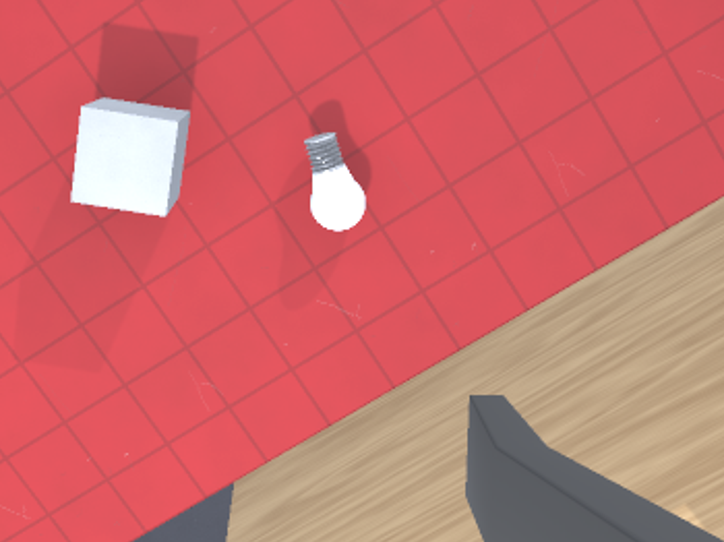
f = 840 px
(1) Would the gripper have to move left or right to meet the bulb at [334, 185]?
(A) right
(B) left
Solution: A
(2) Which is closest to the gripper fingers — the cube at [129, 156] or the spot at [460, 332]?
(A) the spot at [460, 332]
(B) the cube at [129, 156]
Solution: B
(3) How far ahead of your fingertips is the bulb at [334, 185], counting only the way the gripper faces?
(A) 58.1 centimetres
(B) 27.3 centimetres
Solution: B
